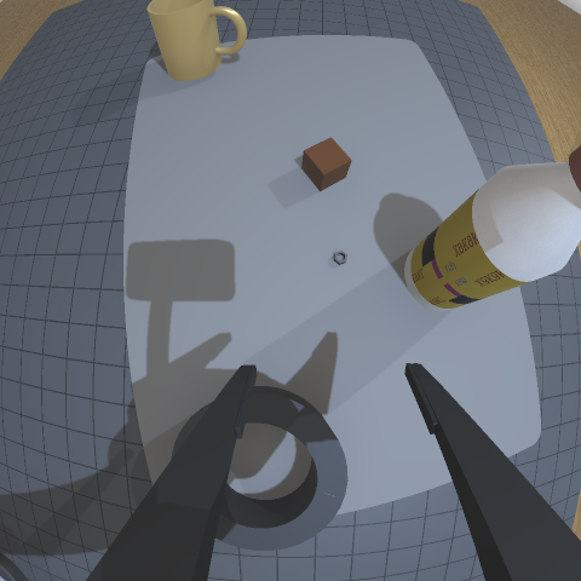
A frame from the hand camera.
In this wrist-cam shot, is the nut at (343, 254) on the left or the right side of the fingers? right
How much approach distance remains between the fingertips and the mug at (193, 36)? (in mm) 187 mm
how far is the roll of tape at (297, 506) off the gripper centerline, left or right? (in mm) left: 20 mm
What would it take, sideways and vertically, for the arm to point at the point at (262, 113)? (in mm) left: 58 mm / up: 152 mm
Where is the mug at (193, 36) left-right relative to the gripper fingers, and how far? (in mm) left: 127 mm
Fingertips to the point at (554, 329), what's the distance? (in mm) 272 mm
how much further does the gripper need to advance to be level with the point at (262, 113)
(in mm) 209 mm
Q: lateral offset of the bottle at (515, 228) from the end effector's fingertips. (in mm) right: 86 mm
